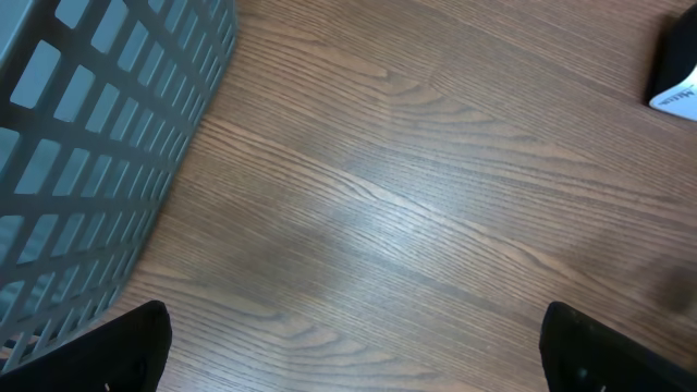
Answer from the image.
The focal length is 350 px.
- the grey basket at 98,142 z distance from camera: 19.3 cm.
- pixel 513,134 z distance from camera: 39.4 cm.
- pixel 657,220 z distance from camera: 40.3 cm.
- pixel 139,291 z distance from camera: 35.3 cm.
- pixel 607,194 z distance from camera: 39.9 cm.
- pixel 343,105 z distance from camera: 37.9 cm.
